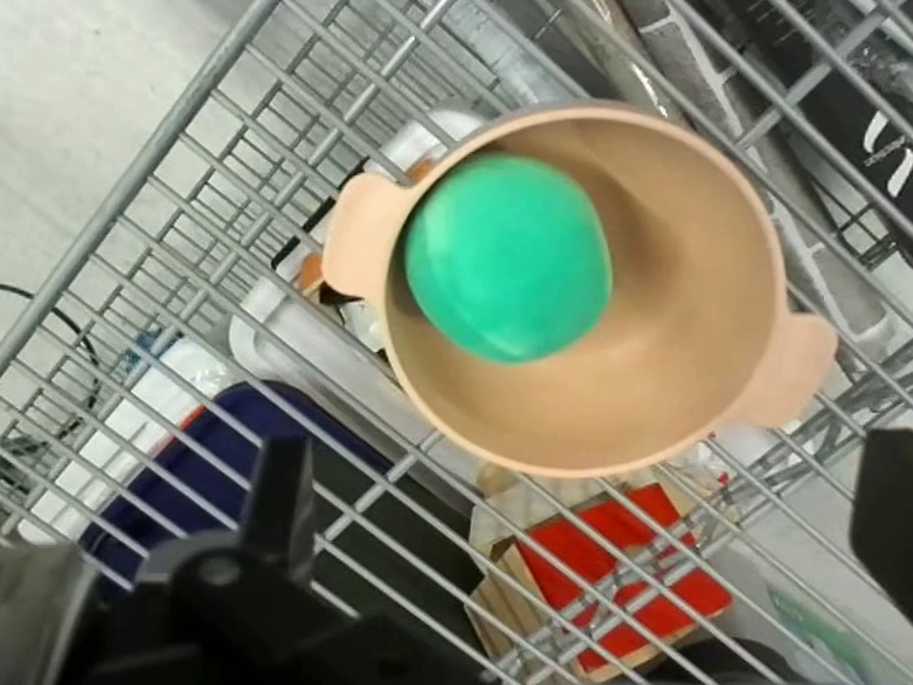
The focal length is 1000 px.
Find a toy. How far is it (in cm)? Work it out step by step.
Location: (509, 259)
Endpoints: (434, 191), (589, 330)
Apparent size = √((589 − 434)² + (330 − 191)²) = 208 px
True size ≈ 5.8 cm
Depth = focal length × true size / apparent size = 1000 × 5.8 / 208 = 27.9 cm
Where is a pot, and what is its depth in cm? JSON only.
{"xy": [683, 308], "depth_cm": 28.9}
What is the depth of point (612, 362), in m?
0.30
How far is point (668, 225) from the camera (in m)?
0.29
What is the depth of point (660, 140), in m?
0.27
